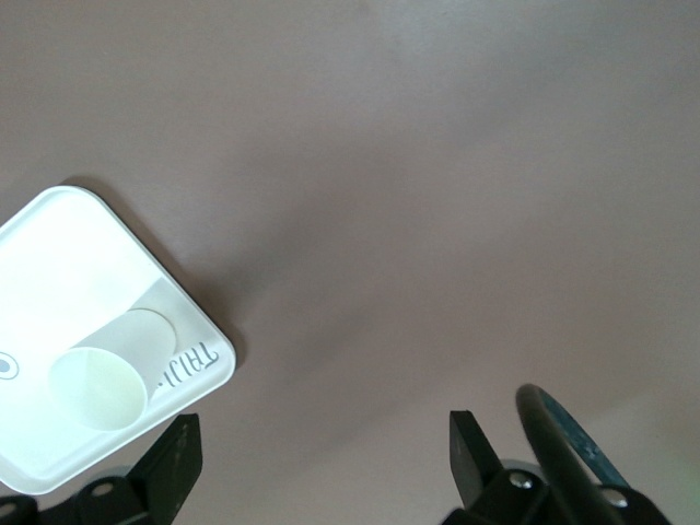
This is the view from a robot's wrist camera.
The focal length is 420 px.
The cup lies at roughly 0.346 metres from the camera.
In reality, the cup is 0.067 metres wide.
